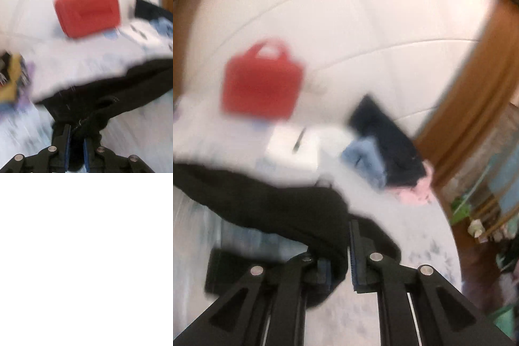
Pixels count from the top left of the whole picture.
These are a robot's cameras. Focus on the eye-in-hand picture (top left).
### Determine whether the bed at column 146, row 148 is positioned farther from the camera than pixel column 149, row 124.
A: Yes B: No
B

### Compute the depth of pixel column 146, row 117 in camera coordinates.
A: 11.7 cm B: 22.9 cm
B

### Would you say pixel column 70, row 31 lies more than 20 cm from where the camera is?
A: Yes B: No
A

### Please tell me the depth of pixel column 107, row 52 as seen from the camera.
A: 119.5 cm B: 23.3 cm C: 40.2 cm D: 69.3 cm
C

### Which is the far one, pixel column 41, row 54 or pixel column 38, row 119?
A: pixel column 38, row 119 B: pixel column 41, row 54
B

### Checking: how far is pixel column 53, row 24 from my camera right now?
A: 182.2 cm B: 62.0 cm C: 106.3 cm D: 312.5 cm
B

